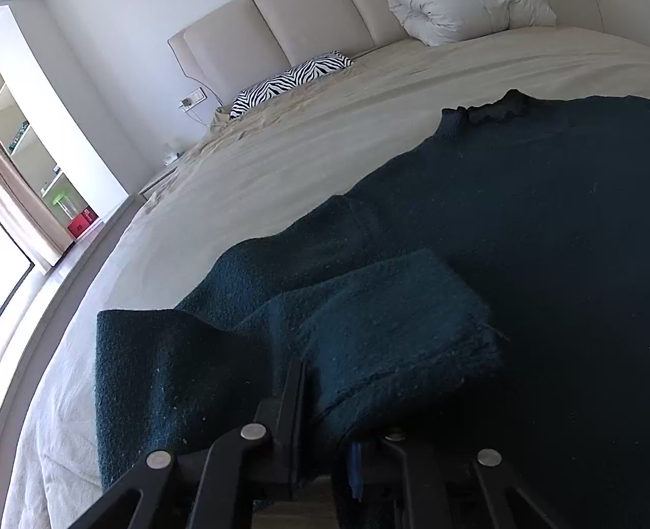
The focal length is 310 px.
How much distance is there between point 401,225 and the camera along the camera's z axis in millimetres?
184

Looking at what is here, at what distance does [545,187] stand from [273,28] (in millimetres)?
1658

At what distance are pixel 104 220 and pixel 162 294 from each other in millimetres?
1584

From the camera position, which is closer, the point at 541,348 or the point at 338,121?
the point at 541,348

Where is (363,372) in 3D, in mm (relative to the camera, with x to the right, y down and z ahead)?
(11, 31, 84)

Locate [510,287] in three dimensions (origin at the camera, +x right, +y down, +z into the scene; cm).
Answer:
(8.2, 0.8, 11.9)

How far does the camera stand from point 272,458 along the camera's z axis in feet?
0.21

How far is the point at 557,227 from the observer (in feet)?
0.42

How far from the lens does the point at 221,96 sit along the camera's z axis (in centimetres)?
148.6

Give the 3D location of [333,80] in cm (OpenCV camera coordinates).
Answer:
(3.2, -66.7, 98.6)

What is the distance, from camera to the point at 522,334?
0.10 metres

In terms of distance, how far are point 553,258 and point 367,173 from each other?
0.606 ft

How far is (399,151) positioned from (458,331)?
234mm

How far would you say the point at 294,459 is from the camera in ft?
0.21

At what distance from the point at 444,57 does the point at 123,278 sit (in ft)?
2.79

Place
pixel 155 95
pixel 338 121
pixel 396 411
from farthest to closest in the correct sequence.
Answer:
pixel 155 95
pixel 338 121
pixel 396 411

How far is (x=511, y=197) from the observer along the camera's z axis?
16.2cm

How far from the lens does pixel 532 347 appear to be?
9.6 cm

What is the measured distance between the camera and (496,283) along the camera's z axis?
12.4cm

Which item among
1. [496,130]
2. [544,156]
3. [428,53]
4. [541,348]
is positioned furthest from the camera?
[428,53]

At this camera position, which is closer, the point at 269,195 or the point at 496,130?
the point at 496,130

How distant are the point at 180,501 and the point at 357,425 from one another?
0.161ft

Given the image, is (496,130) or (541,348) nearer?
(541,348)
